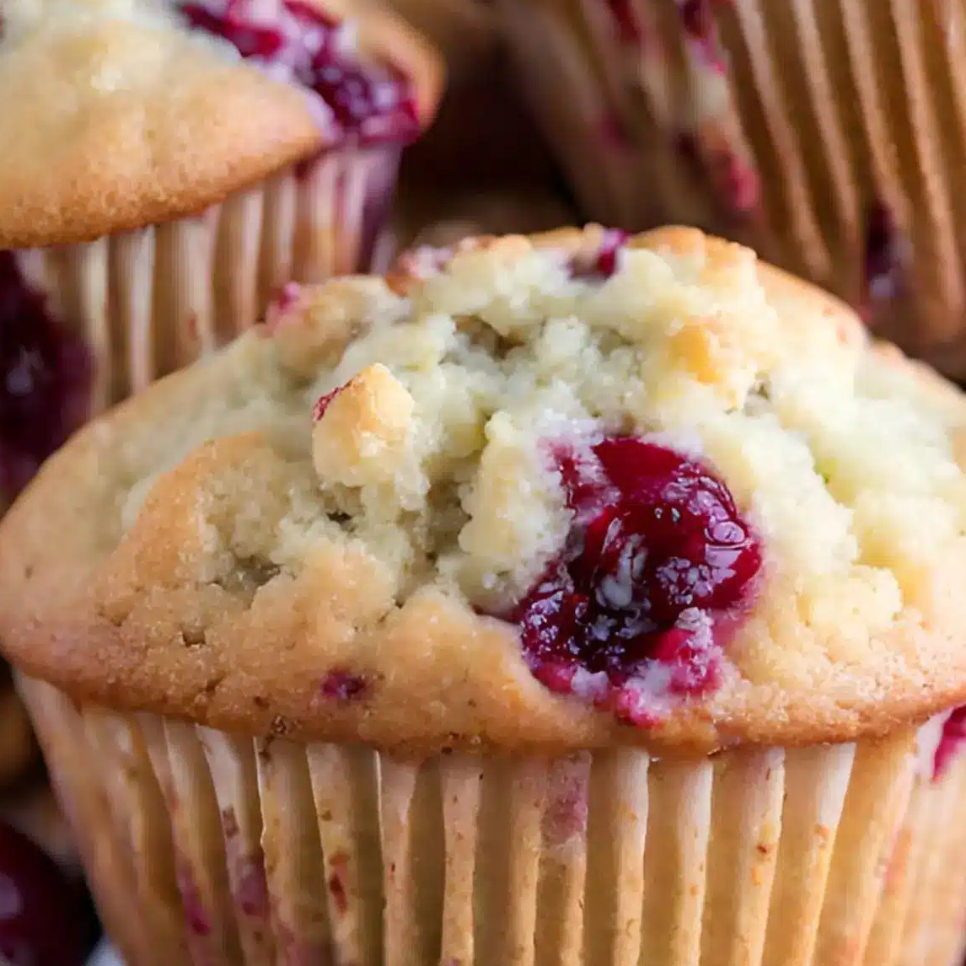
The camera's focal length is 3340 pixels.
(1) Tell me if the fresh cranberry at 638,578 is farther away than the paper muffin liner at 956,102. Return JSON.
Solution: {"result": false}
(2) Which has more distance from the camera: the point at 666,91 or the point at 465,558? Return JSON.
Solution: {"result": "point at 666,91"}
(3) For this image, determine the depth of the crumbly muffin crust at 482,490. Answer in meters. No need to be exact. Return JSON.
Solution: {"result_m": 0.23}
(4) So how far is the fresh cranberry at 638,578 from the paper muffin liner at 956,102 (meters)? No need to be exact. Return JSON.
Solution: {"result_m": 0.06}
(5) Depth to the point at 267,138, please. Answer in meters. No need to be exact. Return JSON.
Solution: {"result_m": 0.25}
